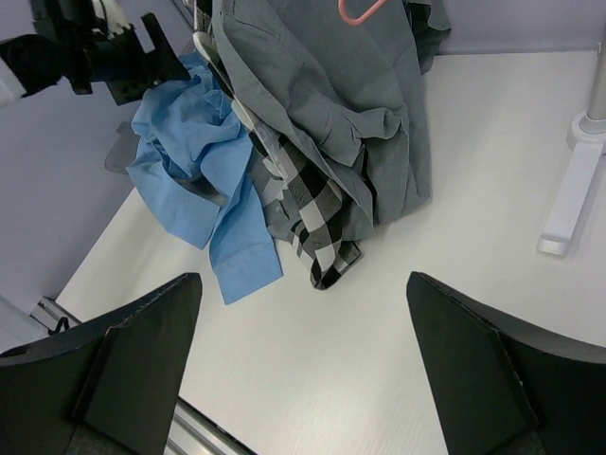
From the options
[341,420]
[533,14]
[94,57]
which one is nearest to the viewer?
[341,420]

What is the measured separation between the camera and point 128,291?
2.292ft

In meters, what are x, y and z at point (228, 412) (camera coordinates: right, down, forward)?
(-0.106, 0.246, 0.502)

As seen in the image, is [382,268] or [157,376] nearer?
[157,376]

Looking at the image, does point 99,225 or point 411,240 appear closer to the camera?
point 411,240

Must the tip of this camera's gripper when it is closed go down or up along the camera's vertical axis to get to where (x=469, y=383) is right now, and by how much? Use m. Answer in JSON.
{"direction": "down", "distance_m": 0.020}

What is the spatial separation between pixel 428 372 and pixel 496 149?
49.2 centimetres

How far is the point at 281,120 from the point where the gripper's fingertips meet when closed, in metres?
0.251

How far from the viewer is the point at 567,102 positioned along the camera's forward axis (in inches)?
20.41

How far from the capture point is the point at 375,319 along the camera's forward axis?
48.2 cm

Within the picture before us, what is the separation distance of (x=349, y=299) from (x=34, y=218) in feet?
2.186

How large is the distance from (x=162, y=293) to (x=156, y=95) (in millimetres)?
644

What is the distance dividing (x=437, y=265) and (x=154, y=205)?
1.640 ft

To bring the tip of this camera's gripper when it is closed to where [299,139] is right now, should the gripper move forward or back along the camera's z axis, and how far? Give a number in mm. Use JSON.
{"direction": "forward", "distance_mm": 230}

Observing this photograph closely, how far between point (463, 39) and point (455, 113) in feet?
0.538

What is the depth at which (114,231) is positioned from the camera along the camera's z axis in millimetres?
810

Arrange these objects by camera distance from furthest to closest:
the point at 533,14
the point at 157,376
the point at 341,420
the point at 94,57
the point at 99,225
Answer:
the point at 99,225 → the point at 533,14 → the point at 94,57 → the point at 341,420 → the point at 157,376

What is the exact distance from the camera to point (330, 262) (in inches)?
19.16

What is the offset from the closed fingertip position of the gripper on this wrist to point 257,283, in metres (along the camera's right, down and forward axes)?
(-0.076, 0.062, 0.433)

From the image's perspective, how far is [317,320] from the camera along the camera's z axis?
51.3 cm

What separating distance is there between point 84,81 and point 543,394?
0.604 m

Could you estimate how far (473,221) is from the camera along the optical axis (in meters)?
0.491

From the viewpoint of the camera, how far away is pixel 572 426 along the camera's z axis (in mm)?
60

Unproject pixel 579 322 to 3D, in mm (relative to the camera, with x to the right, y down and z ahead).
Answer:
(290, 97, 390)

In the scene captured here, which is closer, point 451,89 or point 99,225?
point 451,89

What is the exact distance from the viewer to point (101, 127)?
0.802 m
